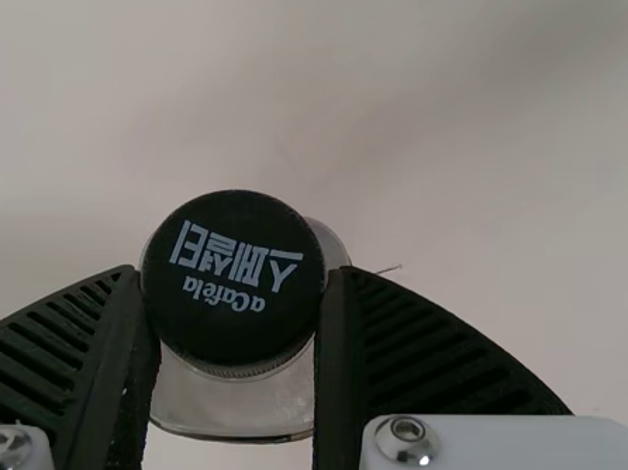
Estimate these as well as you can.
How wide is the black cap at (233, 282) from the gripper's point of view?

About 3.8 centimeters.

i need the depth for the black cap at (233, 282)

About 11.5 centimeters.

